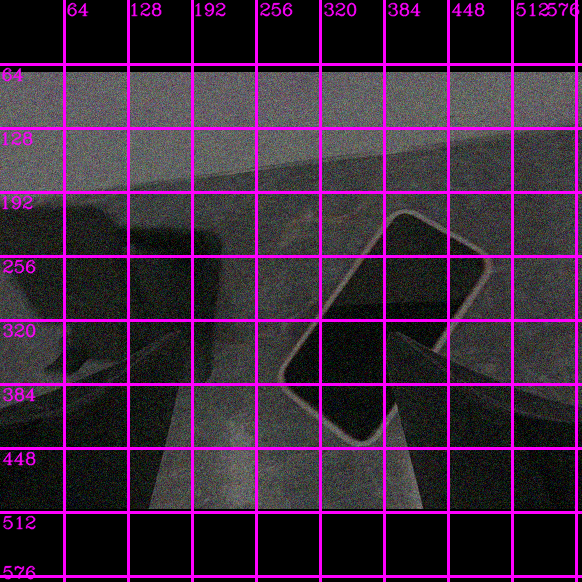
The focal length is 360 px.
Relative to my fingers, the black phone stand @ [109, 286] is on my left.
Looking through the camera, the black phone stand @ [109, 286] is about 17.0 cm away.
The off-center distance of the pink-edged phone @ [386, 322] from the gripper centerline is 6.7 cm right.
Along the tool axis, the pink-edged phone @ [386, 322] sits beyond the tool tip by 5.5 cm.
